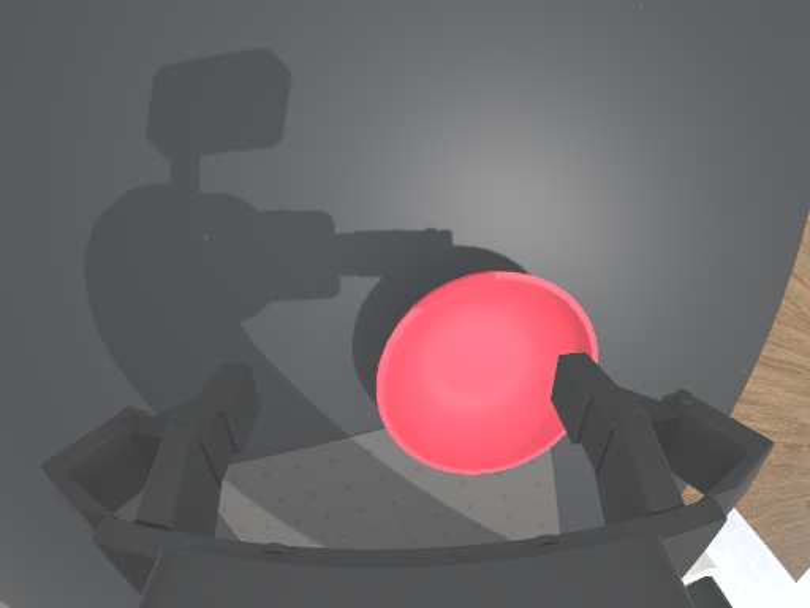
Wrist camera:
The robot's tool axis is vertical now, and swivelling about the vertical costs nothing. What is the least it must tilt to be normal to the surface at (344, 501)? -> 0°
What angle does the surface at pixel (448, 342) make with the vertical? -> 90°
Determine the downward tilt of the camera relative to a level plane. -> 71°
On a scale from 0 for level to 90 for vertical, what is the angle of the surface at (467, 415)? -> 35°
